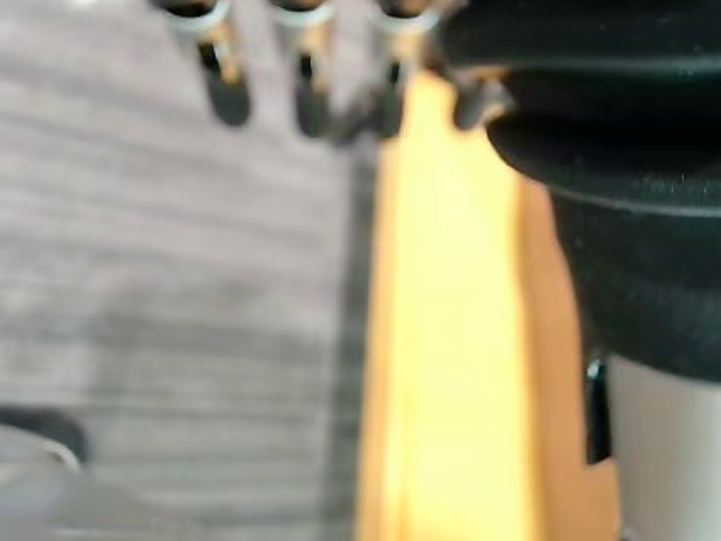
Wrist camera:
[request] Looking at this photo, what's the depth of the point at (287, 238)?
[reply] The camera is 26.0 in from the point at (287, 238).
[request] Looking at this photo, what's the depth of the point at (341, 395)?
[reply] The camera is 25.9 in from the point at (341, 395).
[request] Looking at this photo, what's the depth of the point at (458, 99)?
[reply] The camera is 5.5 in from the point at (458, 99).
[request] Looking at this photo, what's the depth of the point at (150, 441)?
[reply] The camera is 21.1 in from the point at (150, 441).
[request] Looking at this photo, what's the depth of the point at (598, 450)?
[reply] The camera is 3.2 in from the point at (598, 450).
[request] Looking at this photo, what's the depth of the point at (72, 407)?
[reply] The camera is 19.9 in from the point at (72, 407).
